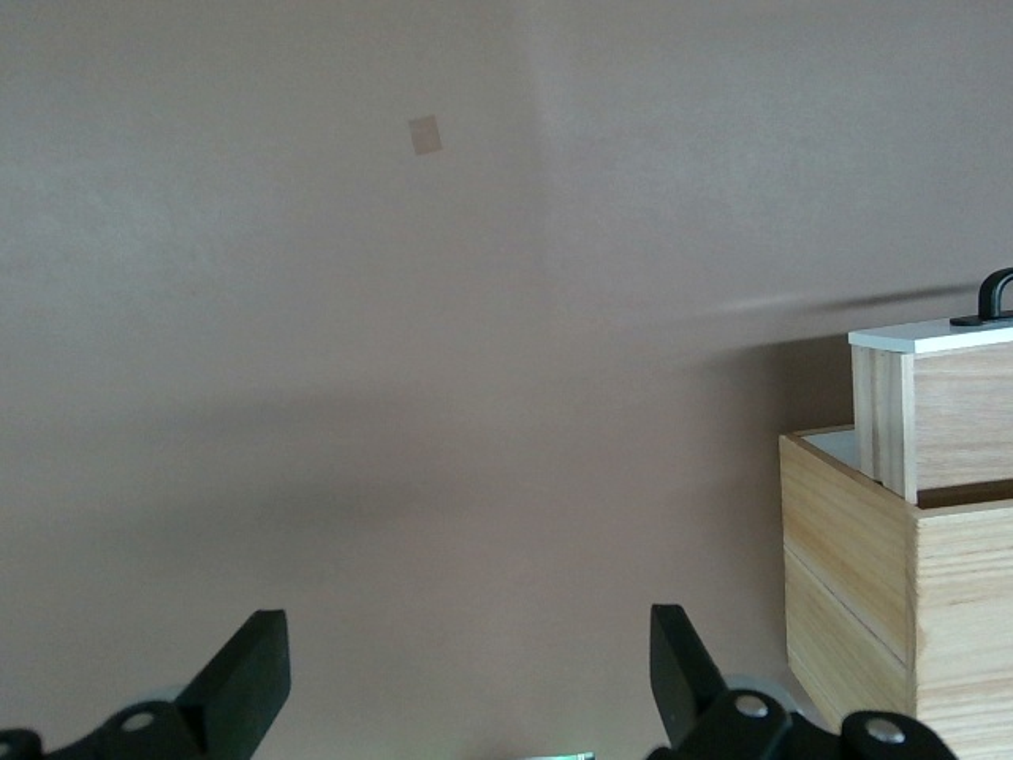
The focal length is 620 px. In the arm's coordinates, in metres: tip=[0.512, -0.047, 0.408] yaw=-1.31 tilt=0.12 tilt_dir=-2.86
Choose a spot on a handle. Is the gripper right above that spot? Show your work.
Handle: at (990, 293)
Going straight down, the gripper lands at: (498, 360)
Error right in the picture ≈ 0.333 m
Error up in the picture ≈ 0.064 m
Picture right, in the arm's axes = (cos(yaw), sin(yaw)) = (cos(-1.31), sin(-1.31)) = (0.258, -0.966)
Picture up, in the arm's axes = (-sin(yaw), cos(yaw)) = (0.966, 0.258)
Move = error right × picture right + error up × picture up = 0.333 × (0.258, -0.966) + 0.064 × (0.966, 0.258) = (0.148, -0.305) m
Target = tip + move = (0.512, -0.047) + (0.148, -0.305) = (0.660, -0.352) m
Distance to move = √(0.148² + (-0.305)²) = 0.339 m
Lined up (within 0.02 m)? 0.339 ≥ 0.02, so no
